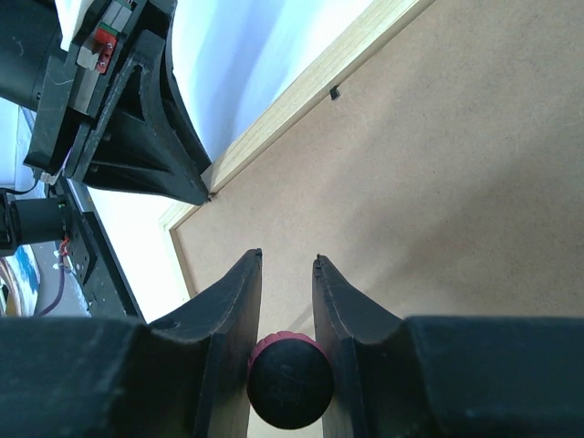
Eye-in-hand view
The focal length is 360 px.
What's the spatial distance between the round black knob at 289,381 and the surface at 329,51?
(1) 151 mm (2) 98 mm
(1)
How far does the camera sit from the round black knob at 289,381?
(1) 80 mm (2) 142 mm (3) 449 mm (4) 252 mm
(1)
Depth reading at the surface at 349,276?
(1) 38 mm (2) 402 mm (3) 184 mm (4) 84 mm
(3)
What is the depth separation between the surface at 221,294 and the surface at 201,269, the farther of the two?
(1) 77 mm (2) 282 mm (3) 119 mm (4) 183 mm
(4)
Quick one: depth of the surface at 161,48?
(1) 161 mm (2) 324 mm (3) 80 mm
(1)
